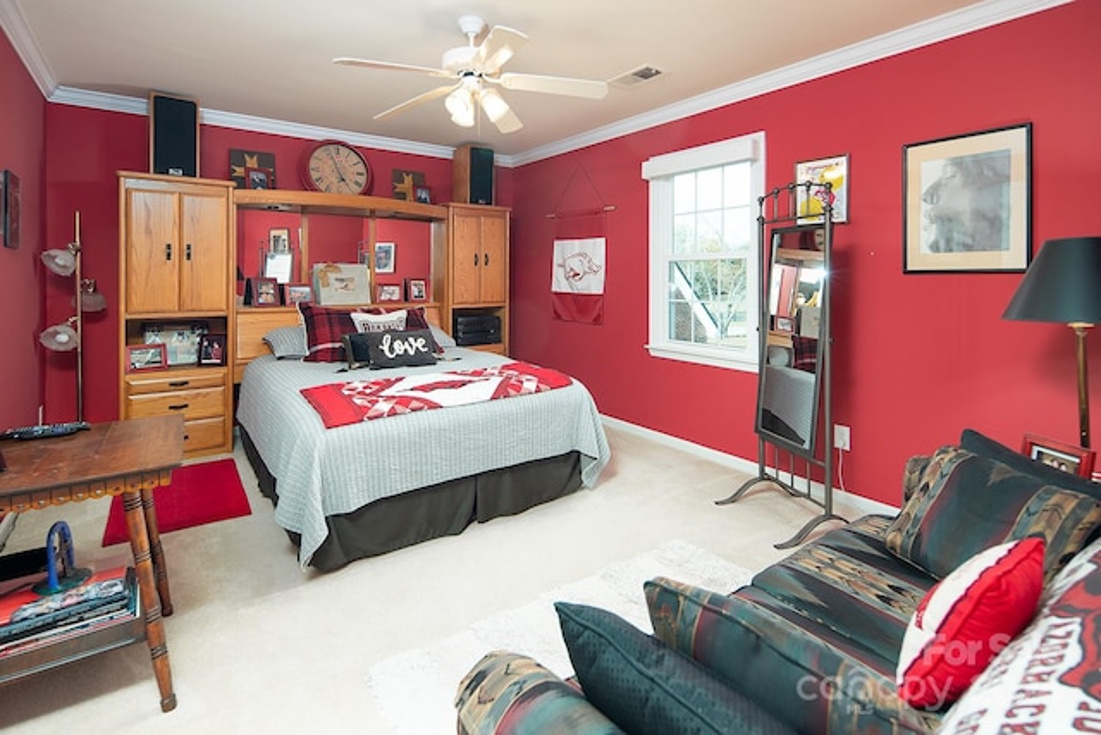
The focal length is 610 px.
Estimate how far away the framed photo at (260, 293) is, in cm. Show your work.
Edge pixels: (244, 293), (280, 293)
True size ≈ 28.5 cm
Apparent size = 280 − 244 = 36 px
Depth = focal length × true size ÷ apparent size = 610 × 28.5 ÷ 36 = 482.9 cm
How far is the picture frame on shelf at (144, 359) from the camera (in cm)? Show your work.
Edge pixels: (125, 359), (167, 355)
True size ≈ 29.7 cm
Apparent size = √((167 − 125)² + (359 − 355)²) = 42 px
Depth = focal length × true size ÷ apparent size = 610 × 29.7 ÷ 42 = 431.4 cm
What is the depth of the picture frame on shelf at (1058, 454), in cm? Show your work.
Edge pixels: (1021, 444), (1094, 465)
True size ≈ 27.6 cm
Apparent size = √((1094 − 1021)² + (465 − 444)²) = 76 px
Depth = focal length × true size ÷ apparent size = 610 × 27.6 ÷ 76 = 221.5 cm
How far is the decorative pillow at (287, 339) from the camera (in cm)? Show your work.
Edge pixels: (263, 341), (307, 341)
True size ≈ 32.8 cm
Apparent size = 307 − 263 = 44 px
Depth = focal length × true size ÷ apparent size = 610 × 32.8 ÷ 44 = 454.7 cm
